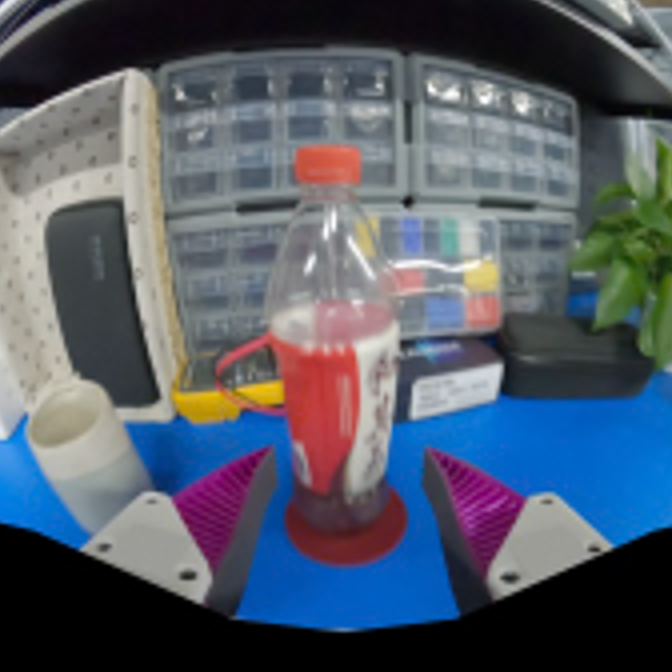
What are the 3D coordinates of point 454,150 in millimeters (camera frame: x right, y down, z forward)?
(137, -215, 348)

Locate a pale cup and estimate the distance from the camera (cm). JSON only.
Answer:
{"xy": [86, 454], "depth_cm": 15.4}

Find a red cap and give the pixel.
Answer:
(326,166)

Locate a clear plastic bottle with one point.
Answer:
[334, 342]

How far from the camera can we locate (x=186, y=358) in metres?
0.377

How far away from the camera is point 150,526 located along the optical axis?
0.079 m

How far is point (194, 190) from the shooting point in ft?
1.070

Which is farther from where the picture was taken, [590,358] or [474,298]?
[474,298]

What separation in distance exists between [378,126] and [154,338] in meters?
0.317

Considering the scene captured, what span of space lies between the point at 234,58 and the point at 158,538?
406mm

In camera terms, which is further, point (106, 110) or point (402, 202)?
point (402, 202)

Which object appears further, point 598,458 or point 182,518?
point 598,458

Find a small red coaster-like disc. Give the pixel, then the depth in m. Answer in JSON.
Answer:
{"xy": [346, 534], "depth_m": 0.207}

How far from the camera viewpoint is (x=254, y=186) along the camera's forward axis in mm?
338

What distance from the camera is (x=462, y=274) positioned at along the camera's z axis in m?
0.354

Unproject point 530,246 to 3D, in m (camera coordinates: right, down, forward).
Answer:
(0.264, -0.119, 0.412)

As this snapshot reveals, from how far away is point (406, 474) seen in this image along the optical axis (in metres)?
0.267

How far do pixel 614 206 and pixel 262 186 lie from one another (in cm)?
74.9

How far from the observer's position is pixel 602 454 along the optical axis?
0.796 feet

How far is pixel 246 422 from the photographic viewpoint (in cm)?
33.6

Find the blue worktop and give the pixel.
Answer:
(638, 450)

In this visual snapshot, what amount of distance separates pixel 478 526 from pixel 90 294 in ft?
1.112
